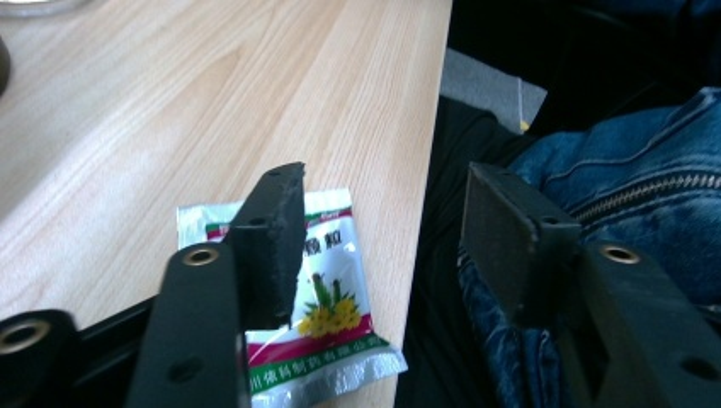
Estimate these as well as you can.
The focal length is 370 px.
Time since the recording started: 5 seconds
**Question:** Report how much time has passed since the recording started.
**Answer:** 5 seconds

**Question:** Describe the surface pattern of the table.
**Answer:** The table has a light wood grain with fine streaks running along it.

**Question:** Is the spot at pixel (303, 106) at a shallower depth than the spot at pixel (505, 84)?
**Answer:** yep

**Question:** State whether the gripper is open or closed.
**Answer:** The gripper is open, with a wide gap between its two black jaws.

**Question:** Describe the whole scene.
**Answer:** A black two-jaw gripper is held over the edge of a light wooden table. A shiny packet with yellow flowers and Chinese text printed on it lies on the table. To the right, past the table's edge, there is blue denim with a zipper and some dark fabric.

